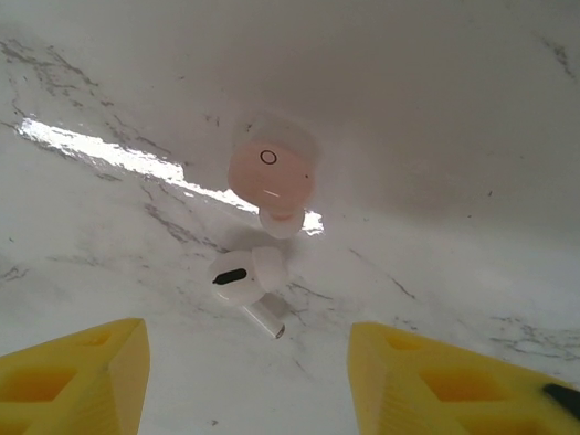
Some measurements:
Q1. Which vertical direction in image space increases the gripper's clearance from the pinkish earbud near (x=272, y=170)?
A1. down

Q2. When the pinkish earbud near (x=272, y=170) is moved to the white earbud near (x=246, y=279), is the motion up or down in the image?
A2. down

